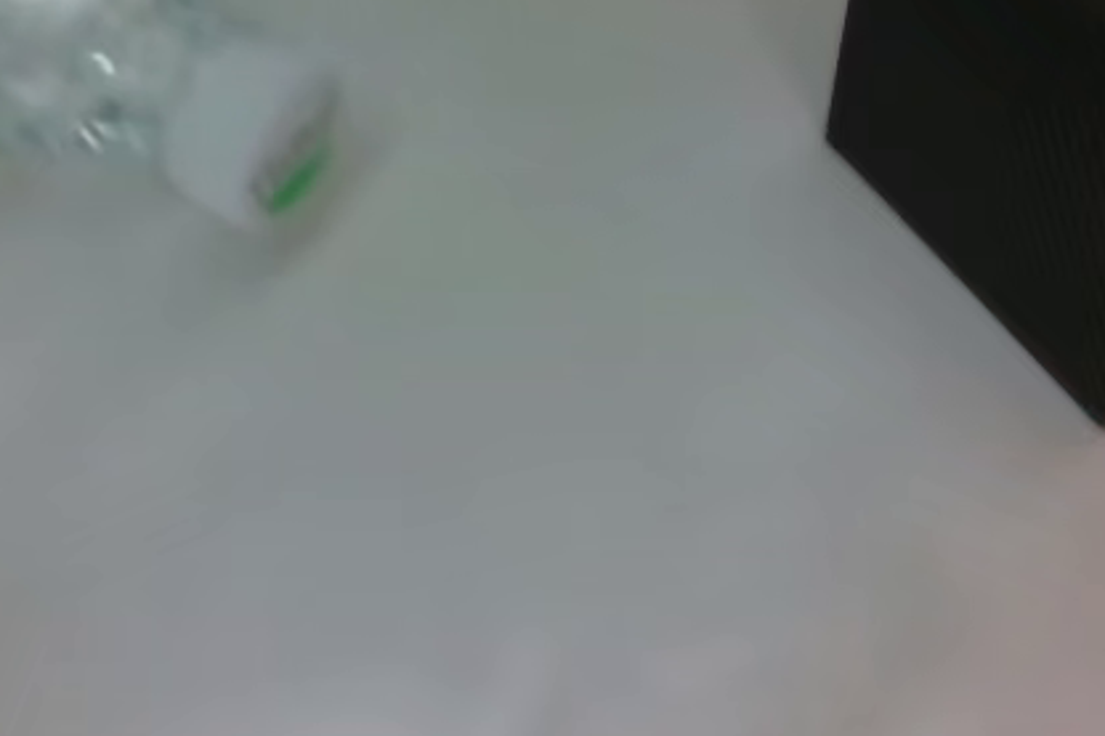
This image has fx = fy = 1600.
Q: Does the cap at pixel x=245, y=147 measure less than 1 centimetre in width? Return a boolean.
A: False
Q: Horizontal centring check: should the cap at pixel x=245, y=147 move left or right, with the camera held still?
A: Right.
